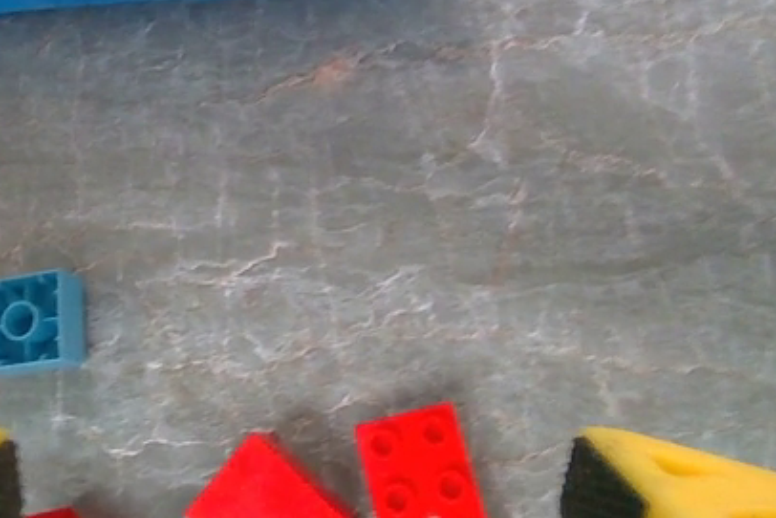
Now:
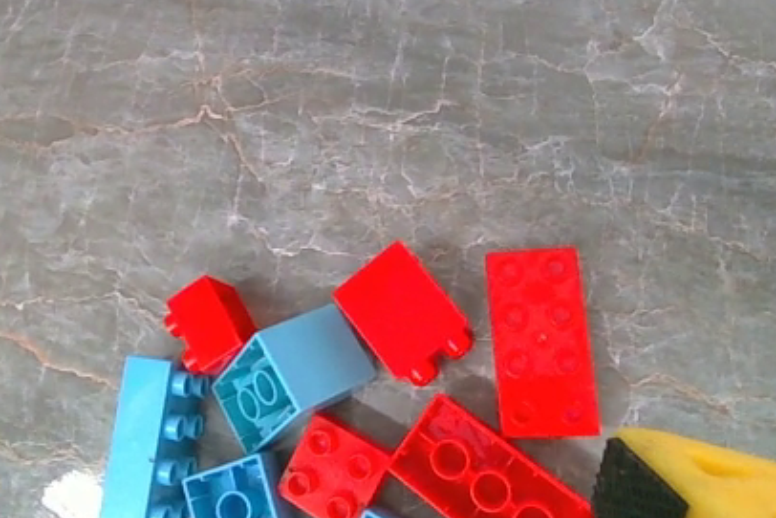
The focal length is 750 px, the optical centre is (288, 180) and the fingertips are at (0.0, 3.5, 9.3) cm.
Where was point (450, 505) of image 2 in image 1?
out of view
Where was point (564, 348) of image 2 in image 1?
out of view
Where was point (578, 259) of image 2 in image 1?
[455, 410]
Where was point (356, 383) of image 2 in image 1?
out of view
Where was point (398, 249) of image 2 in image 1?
[256, 444]
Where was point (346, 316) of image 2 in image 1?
out of view
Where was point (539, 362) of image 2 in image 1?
out of view
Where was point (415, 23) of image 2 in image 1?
[235, 157]
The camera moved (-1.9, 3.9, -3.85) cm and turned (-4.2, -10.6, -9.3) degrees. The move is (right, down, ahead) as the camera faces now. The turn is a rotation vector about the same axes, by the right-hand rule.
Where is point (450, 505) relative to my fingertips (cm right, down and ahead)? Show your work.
Same point in image 1: out of view, so can't triangulate
Estimated depth ~ 25.0 cm
Right of the camera = (x - centre x) * depth / focal length = (450 - 288) * 25.0 / 750 = 5.4 cm
Down from the camera = (y - centre y) * depth / focal length = (505 - 180) * 25.0 / 750 = 10.8 cm
Offset = (right, down, depth) - fingertips = (5.4, 10.8, 25.0) - (0.0, 3.5, 9.3) = (5.4, 7.3, 15.7) cm
Between the fingers? no
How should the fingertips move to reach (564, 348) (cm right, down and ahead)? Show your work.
Same point in image 1: out of view, so can't triangulate
Estimated depth ~ 25.0 cm
Right of the camera = (x - centre x) * depth / focal length = (564 - 288) * 25.0 / 750 = 9.2 cm
Down from the camera = (y - centre y) * depth / focal length = (348 - 180) * 25.0 / 750 = 5.6 cm
Offset = (right, down, depth) - fingertips = (9.2, 5.6, 25.0) - (0.0, 3.5, 9.3) = (9.2, 2.1, 15.7) cm
Between the fingers? no
